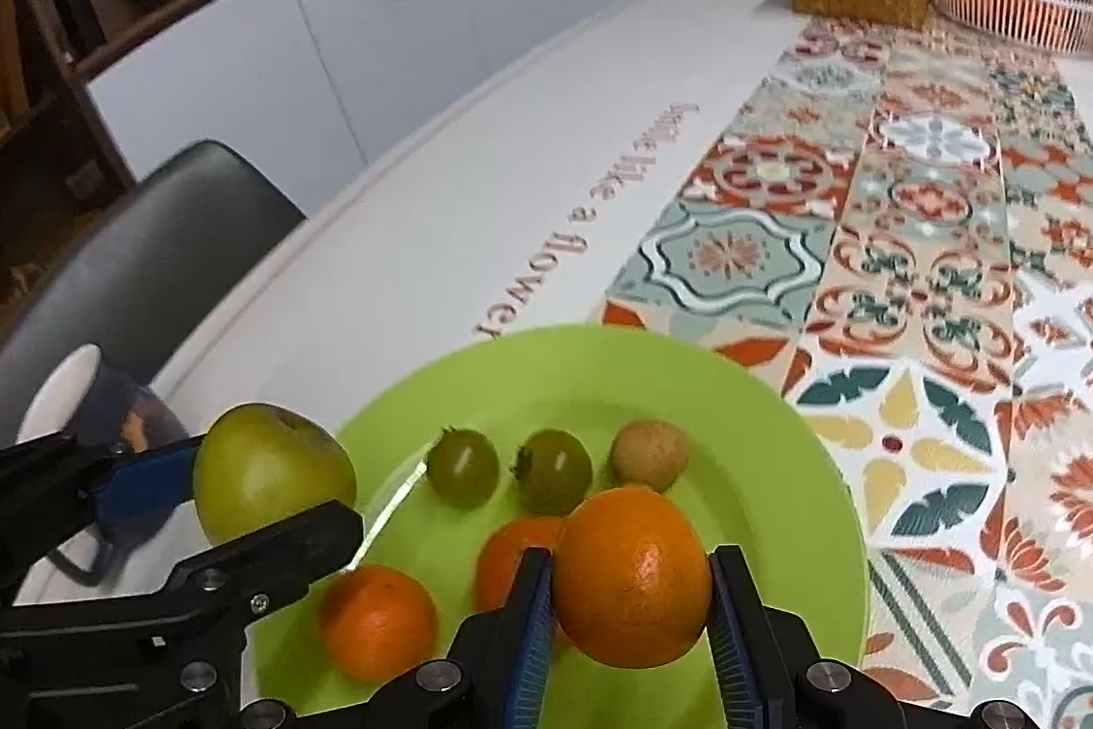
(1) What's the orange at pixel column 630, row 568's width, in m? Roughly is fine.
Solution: 0.03 m, roughly.
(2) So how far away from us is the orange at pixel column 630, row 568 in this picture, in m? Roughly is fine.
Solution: About 0.10 m.
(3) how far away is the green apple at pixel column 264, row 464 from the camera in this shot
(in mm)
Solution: Its depth is about 129 mm.
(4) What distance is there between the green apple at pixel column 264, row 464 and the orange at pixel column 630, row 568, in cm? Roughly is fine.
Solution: That's roughly 10 cm.
